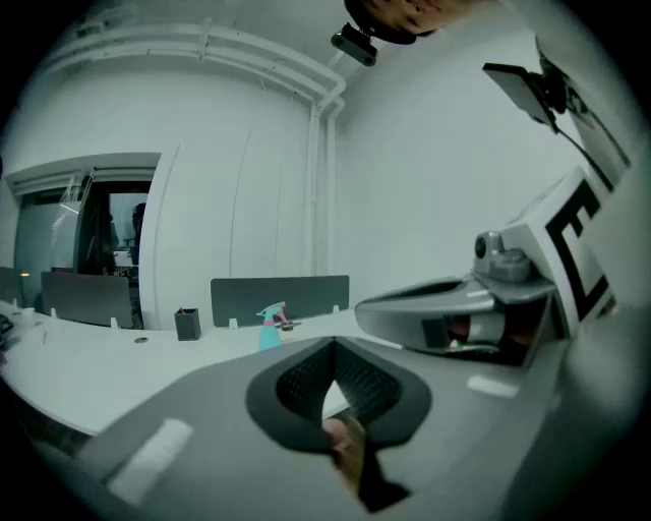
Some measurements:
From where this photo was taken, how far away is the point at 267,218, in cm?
100 centimeters
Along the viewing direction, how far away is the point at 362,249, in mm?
1138 millimeters
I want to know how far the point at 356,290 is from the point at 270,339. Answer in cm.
86 centimeters
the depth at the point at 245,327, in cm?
66 centimeters
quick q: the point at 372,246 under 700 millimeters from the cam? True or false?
false
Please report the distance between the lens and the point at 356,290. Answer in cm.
116 centimeters
